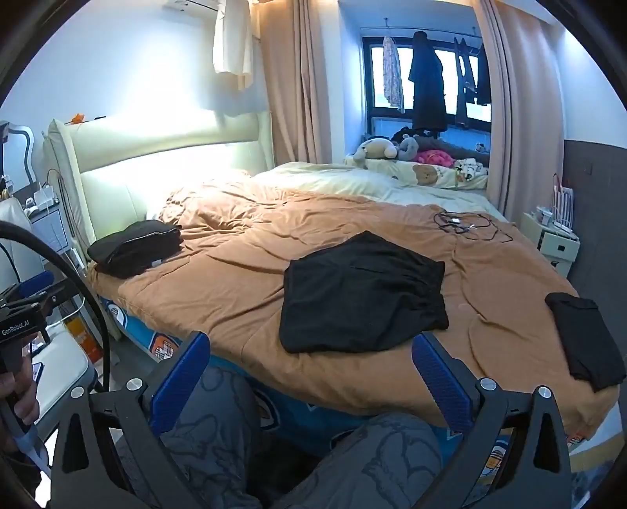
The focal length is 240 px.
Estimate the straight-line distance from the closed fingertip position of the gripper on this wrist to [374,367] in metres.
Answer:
0.27

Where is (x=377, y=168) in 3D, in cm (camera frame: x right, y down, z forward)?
(52.4, -80.9, 175.8)

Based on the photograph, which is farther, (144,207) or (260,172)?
(260,172)

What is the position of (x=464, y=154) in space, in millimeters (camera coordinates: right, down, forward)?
(1261, -970, 1572)

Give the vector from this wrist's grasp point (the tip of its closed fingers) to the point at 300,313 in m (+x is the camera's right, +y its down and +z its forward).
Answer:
(-0.019, 0.035, 0.310)

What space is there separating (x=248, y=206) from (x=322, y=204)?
0.35m

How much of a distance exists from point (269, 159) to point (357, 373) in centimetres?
199.9

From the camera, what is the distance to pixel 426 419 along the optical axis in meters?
0.29

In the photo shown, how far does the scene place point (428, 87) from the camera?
156.8cm

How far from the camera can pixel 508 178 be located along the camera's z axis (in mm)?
1260

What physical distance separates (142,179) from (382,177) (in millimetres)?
1395

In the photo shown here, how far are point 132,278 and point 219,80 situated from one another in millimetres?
1666

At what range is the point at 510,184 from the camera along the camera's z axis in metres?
1.27

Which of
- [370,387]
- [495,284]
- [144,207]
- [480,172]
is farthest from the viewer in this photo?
[480,172]

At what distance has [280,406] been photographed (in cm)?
43.5

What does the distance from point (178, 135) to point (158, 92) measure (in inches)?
13.82

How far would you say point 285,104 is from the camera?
1.72 meters

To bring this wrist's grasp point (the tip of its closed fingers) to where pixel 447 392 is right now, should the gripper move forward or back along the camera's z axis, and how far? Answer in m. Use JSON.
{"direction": "back", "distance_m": 0.049}

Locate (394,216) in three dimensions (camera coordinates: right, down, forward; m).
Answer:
(0.352, -0.235, 0.976)

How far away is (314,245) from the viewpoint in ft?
2.47

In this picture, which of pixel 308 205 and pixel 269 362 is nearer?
pixel 269 362

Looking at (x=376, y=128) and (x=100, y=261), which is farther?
(x=376, y=128)

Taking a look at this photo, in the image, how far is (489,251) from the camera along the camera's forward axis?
0.66 m

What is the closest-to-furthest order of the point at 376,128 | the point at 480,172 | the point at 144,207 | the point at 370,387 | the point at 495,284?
the point at 370,387, the point at 495,284, the point at 144,207, the point at 480,172, the point at 376,128

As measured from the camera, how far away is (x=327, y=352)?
38.2cm

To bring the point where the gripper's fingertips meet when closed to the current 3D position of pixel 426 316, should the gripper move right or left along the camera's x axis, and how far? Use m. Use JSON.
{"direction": "right", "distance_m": 0.213}

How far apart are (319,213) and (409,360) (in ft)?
2.52
